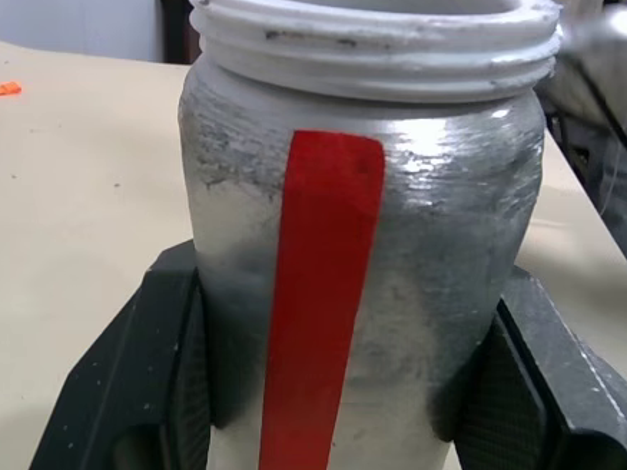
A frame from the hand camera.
Is pixel (621, 52) farther from the camera than pixel (576, 373)? Return a boolean. -> true
At what distance from the camera does pixel (417, 351) appear? -> about 2.6 inches
Between pixel (626, 265) and pixel (198, 171), what's closest to the camera? -> pixel (198, 171)
At what distance from the camera does pixel (229, 399) appear? -> about 3.0 inches
Pixel (544, 363) closer than 1 inch to the lens? Return a boolean. -> false
